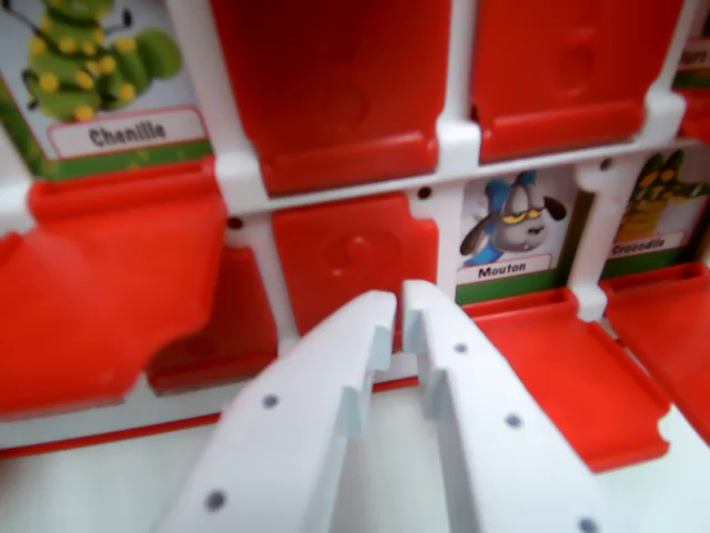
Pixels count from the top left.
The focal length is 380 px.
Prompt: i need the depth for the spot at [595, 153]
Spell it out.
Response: fifty-nine millimetres

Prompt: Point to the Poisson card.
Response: not in view

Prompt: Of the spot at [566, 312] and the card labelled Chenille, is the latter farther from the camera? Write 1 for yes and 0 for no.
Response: 0

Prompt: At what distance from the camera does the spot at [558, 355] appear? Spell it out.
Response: seventy-two millimetres

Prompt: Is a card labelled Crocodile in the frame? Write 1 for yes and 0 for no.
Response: 1

